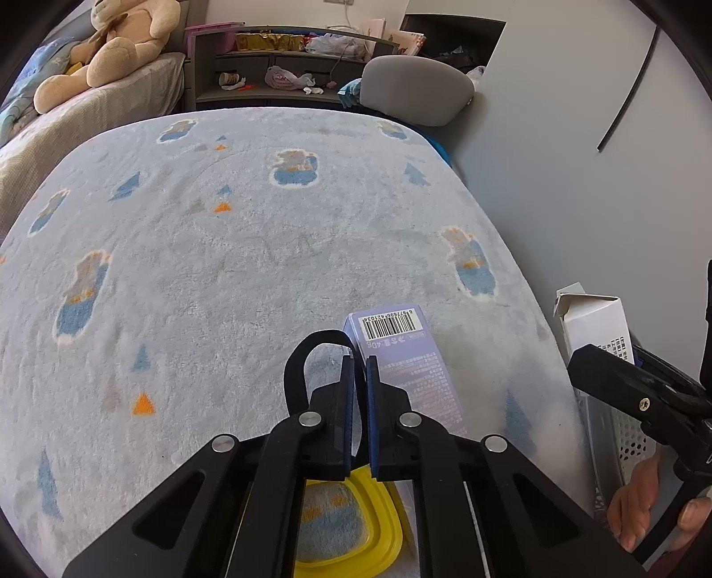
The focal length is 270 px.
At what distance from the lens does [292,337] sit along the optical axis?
16.3cm

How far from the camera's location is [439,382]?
13.3 centimetres

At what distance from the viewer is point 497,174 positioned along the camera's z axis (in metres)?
0.637

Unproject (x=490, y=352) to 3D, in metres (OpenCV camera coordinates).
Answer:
(0.102, 0.037, 0.191)

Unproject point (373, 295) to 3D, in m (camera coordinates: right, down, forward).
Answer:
(0.011, -0.005, 0.194)

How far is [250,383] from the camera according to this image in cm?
14.1

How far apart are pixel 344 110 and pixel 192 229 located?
3.228 feet

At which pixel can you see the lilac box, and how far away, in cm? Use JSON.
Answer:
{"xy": [400, 355], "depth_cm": 13.7}

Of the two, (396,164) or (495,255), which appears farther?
(396,164)

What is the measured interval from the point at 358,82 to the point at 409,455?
0.905 meters

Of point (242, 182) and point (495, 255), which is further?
point (495, 255)

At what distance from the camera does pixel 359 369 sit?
0.426 feet

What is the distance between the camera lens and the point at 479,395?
169 mm

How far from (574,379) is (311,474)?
105 mm

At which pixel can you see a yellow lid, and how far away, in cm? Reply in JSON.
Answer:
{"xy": [356, 528], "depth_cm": 10.8}

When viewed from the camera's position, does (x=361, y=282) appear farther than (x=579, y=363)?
Yes

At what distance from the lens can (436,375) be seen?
0.135 metres

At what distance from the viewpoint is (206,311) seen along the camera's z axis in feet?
0.515

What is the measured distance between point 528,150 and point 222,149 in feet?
2.214
